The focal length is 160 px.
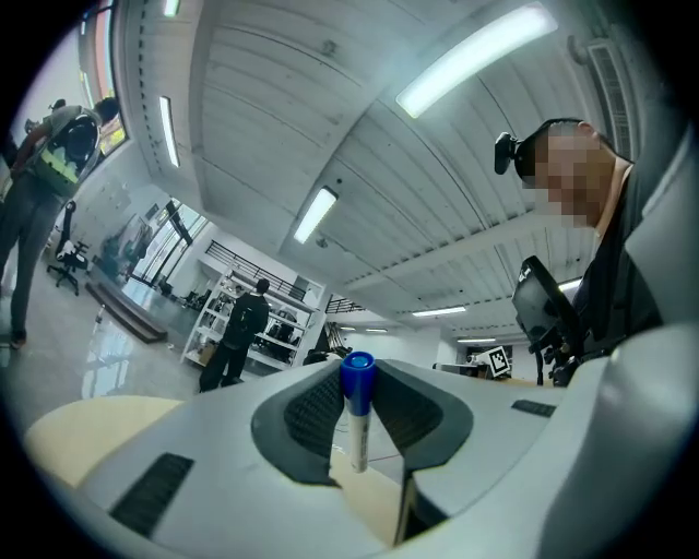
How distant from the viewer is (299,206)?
2.06 m

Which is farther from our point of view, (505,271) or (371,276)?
(371,276)

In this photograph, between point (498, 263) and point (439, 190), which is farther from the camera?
point (498, 263)

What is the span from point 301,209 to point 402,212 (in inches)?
53.72

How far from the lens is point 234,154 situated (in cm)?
167.7

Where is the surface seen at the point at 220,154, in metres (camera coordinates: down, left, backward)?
(-1.779, 1.908, -1.694)

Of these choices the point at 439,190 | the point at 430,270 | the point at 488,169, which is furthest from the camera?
the point at 430,270

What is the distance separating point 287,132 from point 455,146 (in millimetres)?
1664

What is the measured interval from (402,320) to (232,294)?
14.628 feet

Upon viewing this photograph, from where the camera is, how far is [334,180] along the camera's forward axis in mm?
1805

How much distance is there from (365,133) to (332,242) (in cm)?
187.7

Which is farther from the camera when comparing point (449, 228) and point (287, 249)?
point (287, 249)

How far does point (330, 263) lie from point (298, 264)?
2.718 feet

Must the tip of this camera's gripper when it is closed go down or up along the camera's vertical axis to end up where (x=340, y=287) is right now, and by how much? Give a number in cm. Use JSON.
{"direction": "down", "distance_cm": 23.9}

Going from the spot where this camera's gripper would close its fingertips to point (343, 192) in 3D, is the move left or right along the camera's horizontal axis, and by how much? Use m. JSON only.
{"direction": "left", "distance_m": 0.106}

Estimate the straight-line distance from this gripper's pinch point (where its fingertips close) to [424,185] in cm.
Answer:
190.9

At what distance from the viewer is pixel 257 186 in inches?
84.01

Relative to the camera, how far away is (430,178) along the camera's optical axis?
1442 millimetres

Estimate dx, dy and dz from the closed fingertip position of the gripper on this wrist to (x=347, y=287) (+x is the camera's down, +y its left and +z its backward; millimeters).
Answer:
(236, 99, -4154)

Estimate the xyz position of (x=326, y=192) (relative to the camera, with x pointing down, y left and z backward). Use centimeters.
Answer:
(-84.7, 25.5, -155.5)

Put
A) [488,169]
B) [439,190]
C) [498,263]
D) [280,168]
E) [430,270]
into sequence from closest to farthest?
[488,169] < [439,190] < [280,168] < [498,263] < [430,270]

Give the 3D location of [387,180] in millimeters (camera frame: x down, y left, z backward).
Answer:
(-1041, -387, -1628)

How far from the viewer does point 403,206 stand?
6.090ft

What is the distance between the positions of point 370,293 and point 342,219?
2.42 meters

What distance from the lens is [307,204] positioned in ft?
7.23

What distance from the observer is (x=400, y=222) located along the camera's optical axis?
2077mm

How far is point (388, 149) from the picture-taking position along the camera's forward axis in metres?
1.32
